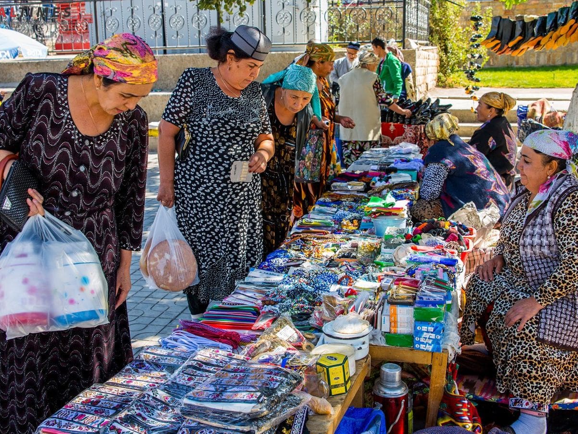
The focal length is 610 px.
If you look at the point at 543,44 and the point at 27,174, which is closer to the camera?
the point at 27,174

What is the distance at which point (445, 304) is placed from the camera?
267 cm

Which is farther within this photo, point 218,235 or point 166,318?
point 166,318

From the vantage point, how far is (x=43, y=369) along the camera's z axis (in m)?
2.40

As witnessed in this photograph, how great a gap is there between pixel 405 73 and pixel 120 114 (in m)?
6.68

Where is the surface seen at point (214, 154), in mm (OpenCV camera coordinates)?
(-424, -356, 3472)

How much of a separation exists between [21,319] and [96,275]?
287 mm

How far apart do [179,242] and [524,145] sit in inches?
77.5

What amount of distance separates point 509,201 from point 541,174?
1.75 metres

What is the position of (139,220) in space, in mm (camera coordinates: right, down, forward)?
(-655, 16, 2681)

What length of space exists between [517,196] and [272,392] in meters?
2.22

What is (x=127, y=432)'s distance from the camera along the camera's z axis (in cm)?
179

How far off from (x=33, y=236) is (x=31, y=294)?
214 millimetres

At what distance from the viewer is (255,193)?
12.2 feet

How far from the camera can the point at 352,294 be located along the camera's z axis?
2952 millimetres

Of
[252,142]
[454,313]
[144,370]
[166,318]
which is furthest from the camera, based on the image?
[166,318]

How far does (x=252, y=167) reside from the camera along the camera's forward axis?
11.6 feet

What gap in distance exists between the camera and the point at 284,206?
4.45m

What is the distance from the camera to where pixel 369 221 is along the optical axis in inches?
164

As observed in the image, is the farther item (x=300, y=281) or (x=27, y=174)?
(x=300, y=281)

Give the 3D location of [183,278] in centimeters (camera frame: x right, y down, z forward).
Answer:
(-59, 34, 340)

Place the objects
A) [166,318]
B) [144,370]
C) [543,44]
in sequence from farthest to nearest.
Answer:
[543,44] > [166,318] > [144,370]

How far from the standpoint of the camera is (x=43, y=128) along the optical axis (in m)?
2.29
